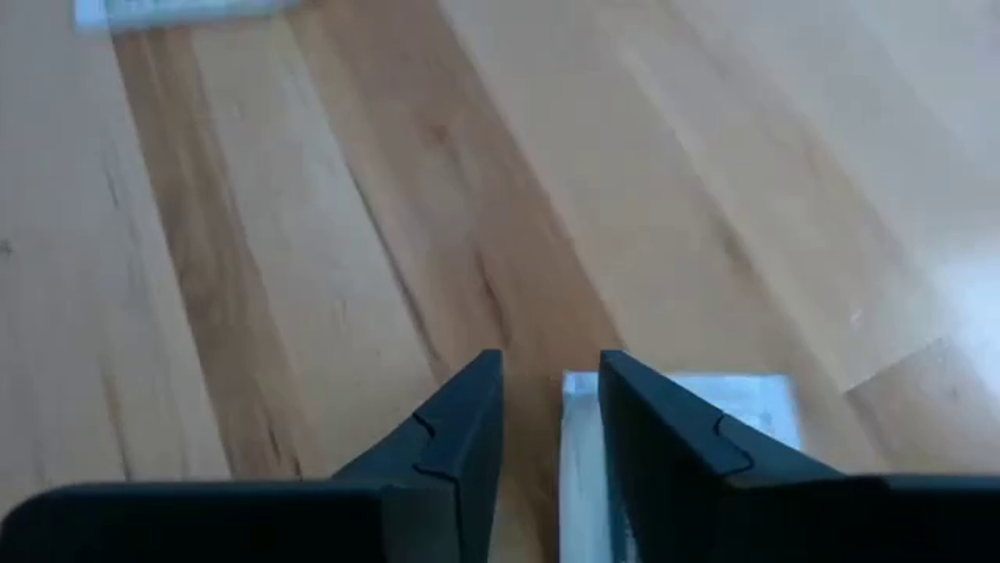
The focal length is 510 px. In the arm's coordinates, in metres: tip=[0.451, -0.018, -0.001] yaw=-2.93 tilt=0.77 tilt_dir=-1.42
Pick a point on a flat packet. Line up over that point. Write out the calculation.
Flat packet: at (582, 423)
Spot straight below the gripper: (554, 377)
Error right in the image ≈ 0.006 m
Error up in the image ≈ -0.010 m
Image right, in the arm's axes = (cos(yaw), sin(yaw)) = (cos(-2.93), sin(-2.93)) = (-0.978, -0.210)
Image up, in the arm's axes = (-sin(yaw), cos(yaw)) = (0.210, -0.978)
Move = error right × image right + error up × image up = 0.006 × (-0.978, -0.210) + (-0.010) × (0.210, -0.978) = (-0.008, 0.009) m
Target = tip + move = (0.451, -0.018) + (-0.008, 0.009) = (0.443, -0.009) m
Distance to move = √((-0.008)² + 0.009²) = 0.012 m
Lined up before moving (within 0.02 m)? 0.012 < 0.02, so yes
